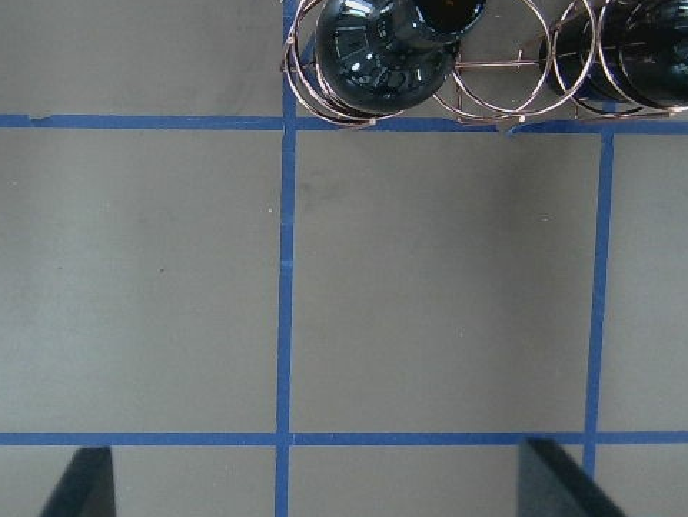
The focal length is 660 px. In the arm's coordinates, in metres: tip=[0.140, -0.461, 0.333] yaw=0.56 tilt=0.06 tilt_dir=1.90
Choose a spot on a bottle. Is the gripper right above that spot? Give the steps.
Bottle: pixel (406, 60)
Where the gripper would land: (273, 277)
Offset right in the image ≈ 0.058 m
Offset up in the image ≈ 0.123 m
Image right, in the arm's axes = (cos(yaw), sin(yaw)) = (cos(0.56), sin(0.56)) = (0.847, 0.531)
Image up, in the arm's axes = (-sin(yaw), cos(yaw)) = (-0.531, 0.847)
Move = offset right × image right + offset up × image up = 0.058 × (0.847, 0.531) + 0.123 × (-0.531, 0.847) = (-0.016, 0.135) m
Goal = tip + move = (0.140, -0.461) + (-0.016, 0.135) = (0.124, -0.326) m
Length of the move = √((-0.016)² + 0.135²) = 0.136 m
Lined up (within 0.02 m)? 0.136 ≥ 0.02, so no
